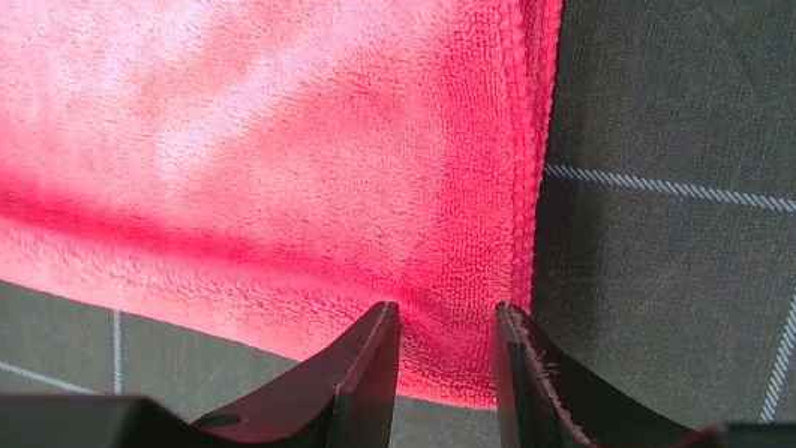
State whether the towel at 261,110 appears left or right of the gripper. Tell me briefly. Relative to the gripper, the towel at 261,110 is on the left.
Looking at this photo, what's the depth of the towel at 261,110? No need to be exact. Tell me briefly. Measured from the camera, the towel at 261,110 is 162 mm away.
